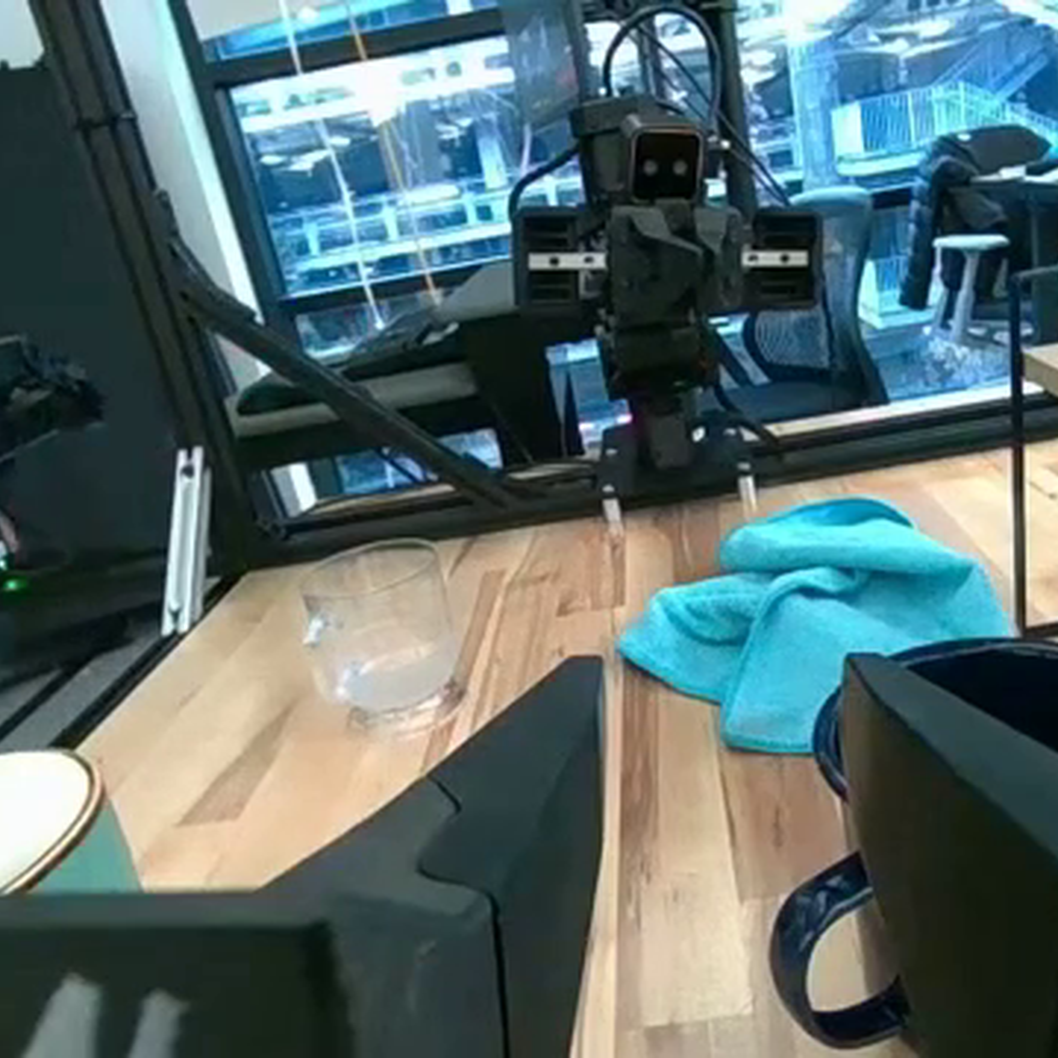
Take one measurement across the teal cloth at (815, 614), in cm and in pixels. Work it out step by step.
True size: about 15.7 cm
Edges: (685, 690), (937, 544)
Size in the image = sqrt((937 - 685)^2 + (690 - 544)^2) = 291 px
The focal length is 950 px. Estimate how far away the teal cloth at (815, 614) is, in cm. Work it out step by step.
Depth = focal length * true size / size in the image = 950 * 15.7 / 291 = 51.3 cm
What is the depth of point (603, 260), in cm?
57.8
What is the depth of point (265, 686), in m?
0.585
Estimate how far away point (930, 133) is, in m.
3.405
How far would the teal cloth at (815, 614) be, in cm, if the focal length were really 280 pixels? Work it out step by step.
Depth = focal length * true size / size in the image = 280 * 15.7 / 291 = 15.1 cm
